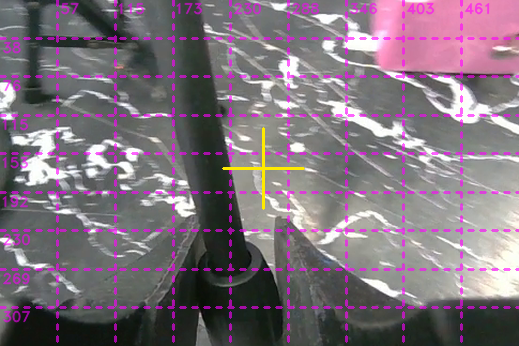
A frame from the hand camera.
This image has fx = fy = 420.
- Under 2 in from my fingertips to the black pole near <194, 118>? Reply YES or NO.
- NO
